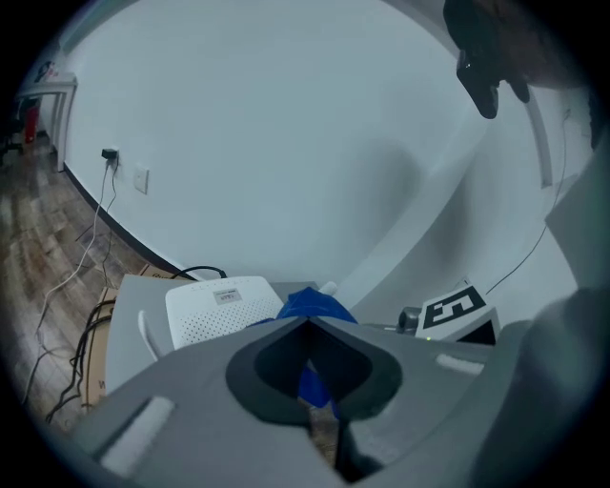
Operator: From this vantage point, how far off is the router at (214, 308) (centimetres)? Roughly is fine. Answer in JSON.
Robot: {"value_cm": 17}
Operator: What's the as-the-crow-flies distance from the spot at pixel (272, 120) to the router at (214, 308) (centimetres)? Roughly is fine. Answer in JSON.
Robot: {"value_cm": 40}
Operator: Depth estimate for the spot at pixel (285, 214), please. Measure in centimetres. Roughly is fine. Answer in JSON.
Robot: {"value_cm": 39}
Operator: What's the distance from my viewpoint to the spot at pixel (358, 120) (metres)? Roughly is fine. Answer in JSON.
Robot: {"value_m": 0.27}
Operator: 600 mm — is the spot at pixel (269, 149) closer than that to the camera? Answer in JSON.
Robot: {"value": true}
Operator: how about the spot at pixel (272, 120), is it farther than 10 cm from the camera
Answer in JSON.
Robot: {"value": true}
